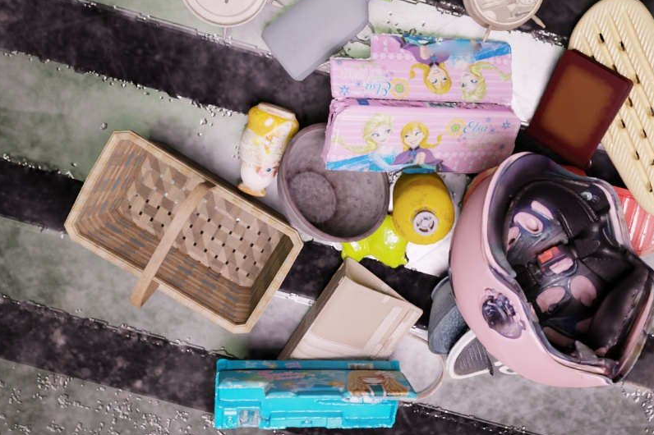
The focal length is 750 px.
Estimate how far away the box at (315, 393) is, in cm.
90.4
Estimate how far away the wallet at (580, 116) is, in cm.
87.4
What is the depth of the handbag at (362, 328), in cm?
96.7
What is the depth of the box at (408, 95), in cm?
85.5
